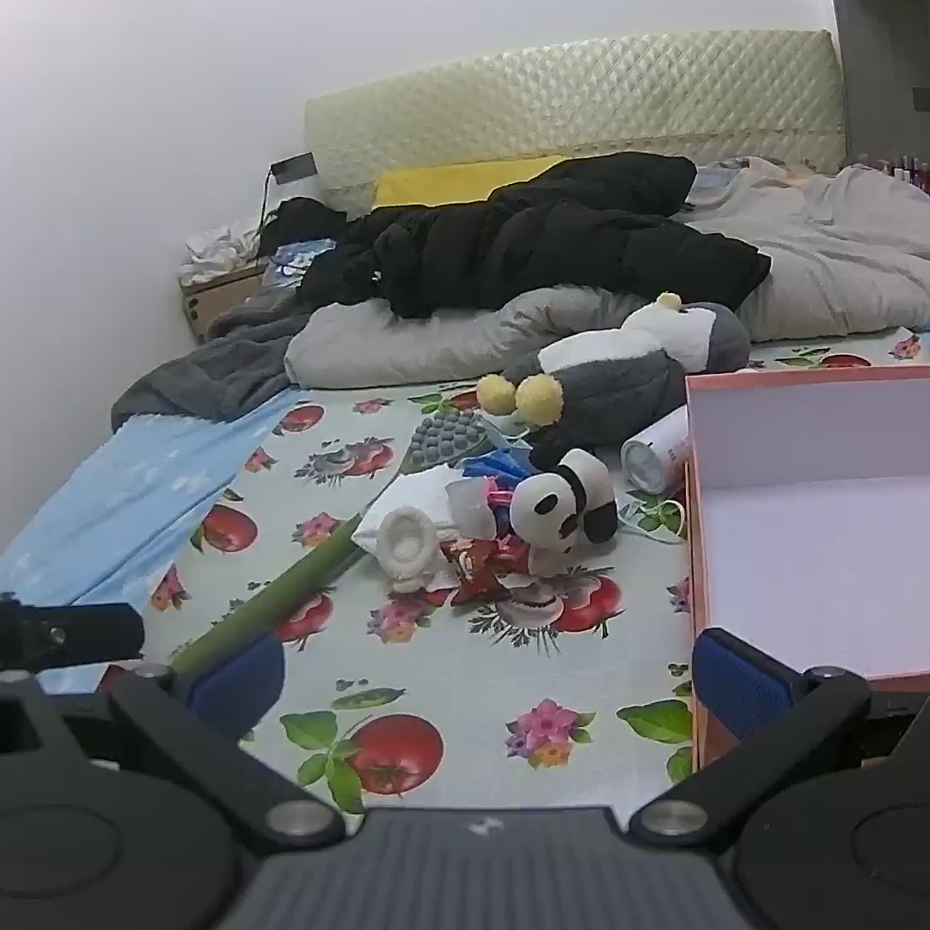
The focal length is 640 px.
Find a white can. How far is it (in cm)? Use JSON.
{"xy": [652, 456], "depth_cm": 58.1}
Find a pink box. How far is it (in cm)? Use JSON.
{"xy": [896, 526], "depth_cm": 47.9}
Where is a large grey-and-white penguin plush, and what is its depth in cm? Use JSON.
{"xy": [590, 390], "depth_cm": 60.8}
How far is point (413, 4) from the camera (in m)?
1.722
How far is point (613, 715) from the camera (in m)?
0.402
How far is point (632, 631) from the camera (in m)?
0.465
